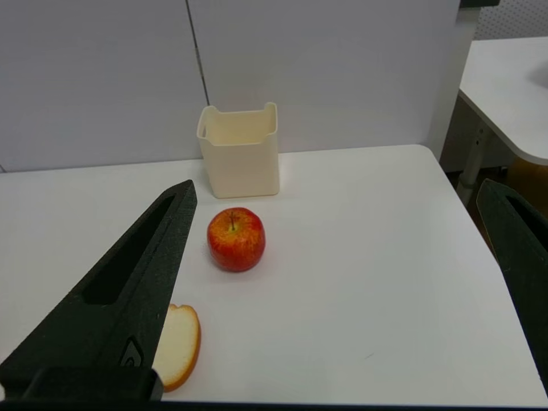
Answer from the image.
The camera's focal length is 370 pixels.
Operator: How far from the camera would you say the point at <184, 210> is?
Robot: 10.9 centimeters
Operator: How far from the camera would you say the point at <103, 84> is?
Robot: 61.4 centimeters
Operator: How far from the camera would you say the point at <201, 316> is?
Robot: 46.6 centimeters
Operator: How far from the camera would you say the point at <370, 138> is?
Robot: 69.6 centimeters
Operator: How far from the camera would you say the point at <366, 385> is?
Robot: 38.6 centimeters
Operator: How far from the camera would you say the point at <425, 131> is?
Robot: 68.5 centimeters
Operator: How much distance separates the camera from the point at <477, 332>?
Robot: 41.5 centimeters
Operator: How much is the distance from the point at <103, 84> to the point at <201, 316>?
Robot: 40.6 centimeters
